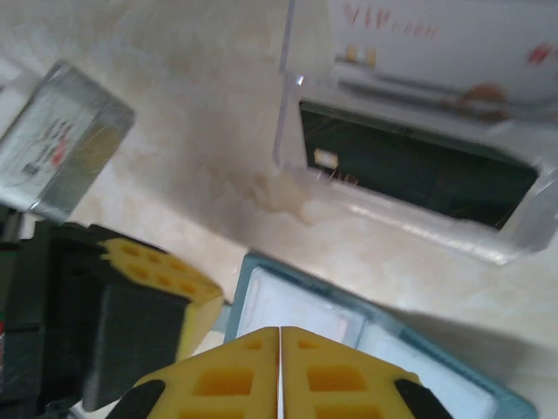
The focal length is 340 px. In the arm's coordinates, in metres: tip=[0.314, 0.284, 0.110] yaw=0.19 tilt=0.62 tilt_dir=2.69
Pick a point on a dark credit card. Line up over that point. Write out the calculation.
Dark credit card: pixel (410, 170)
Spot straight below the gripper: (373, 264)
Gap right in the picture: about 0.022 m
Gap up in the picture: about 0.048 m
Picture right, in the arm's axes = (cos(yaw), sin(yaw)) = (cos(0.19), sin(0.19)) = (0.982, 0.189)
Picture up, in the arm's axes = (-sin(yaw), cos(yaw)) = (-0.189, 0.982)
Move = gap right * picture right + gap up * picture up = 0.022 * (0.982, 0.189) + 0.048 * (-0.189, 0.982) = (0.013, 0.051) m
Goal = tip + move = (0.314, 0.284) + (0.013, 0.051) = (0.327, 0.335) m
Distance to move = sqrt(0.013^2 + 0.051^2) = 0.053 m
Lined up already (within 0.02 m)? 0.053 >= 0.02, so no
